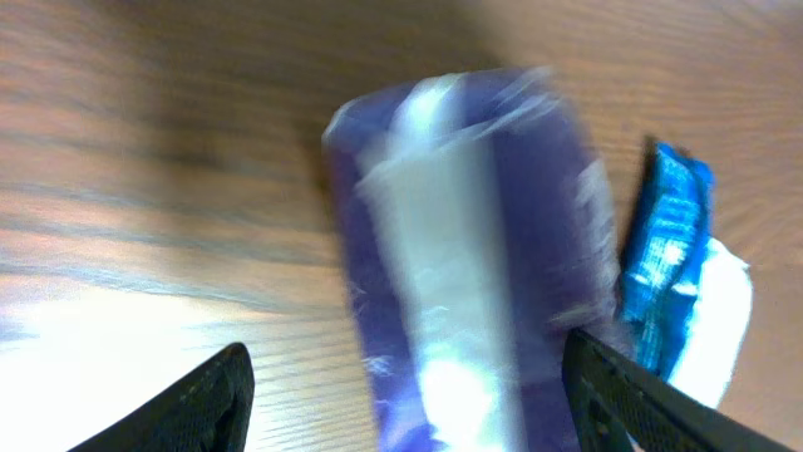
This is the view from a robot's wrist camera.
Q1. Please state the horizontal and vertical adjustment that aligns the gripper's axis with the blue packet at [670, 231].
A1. 166 mm to the right, then 36 mm down

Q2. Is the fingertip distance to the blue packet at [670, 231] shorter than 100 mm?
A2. no

